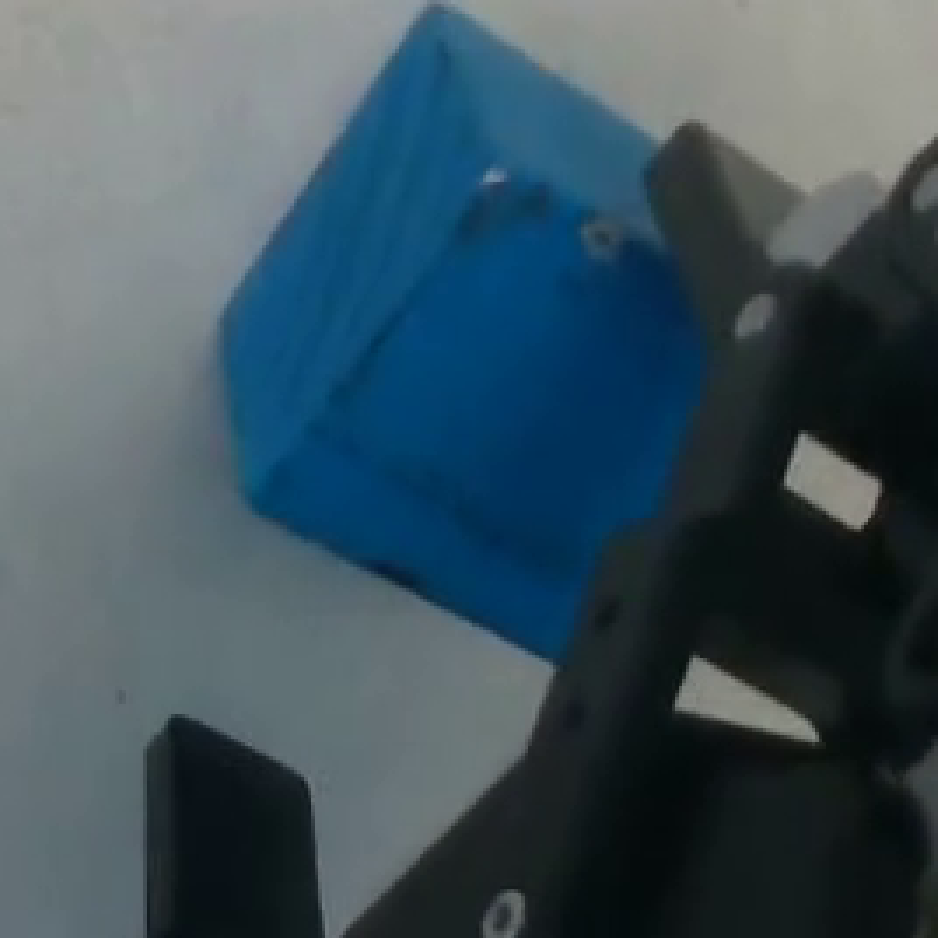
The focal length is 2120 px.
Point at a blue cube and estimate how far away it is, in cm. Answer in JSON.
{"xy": [463, 341], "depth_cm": 23.2}
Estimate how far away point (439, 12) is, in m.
0.256
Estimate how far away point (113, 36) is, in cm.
25.9
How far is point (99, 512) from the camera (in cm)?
30.0
